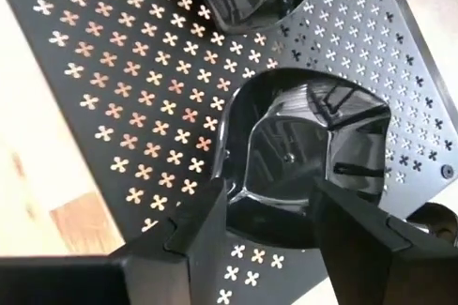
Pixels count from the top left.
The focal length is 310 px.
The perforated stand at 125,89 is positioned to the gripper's left.
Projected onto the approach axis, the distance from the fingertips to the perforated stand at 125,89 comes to 0.048 m.
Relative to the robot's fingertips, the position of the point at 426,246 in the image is lower.
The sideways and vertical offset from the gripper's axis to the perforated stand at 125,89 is 0.067 m left and 0.025 m up.
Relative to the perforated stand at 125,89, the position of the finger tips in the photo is lower.
